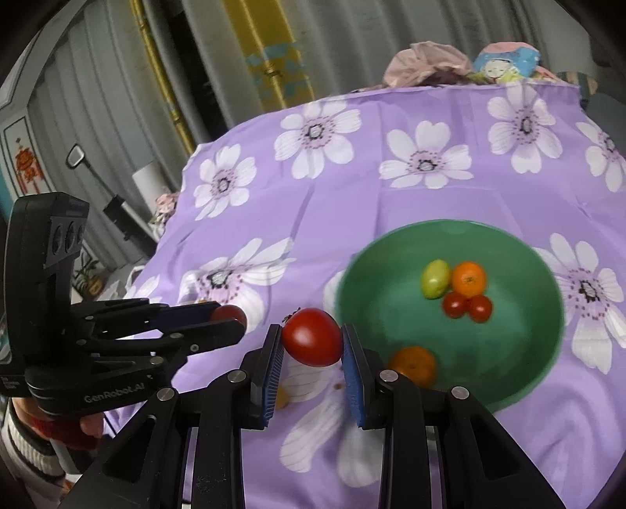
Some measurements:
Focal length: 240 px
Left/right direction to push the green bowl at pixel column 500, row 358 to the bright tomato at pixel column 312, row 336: left.
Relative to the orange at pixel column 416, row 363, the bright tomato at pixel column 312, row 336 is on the left in the image.
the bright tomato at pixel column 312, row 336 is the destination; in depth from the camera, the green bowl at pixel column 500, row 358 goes closer
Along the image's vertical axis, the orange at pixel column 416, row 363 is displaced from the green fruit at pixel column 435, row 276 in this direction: down.
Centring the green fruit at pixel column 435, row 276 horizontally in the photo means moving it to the left.
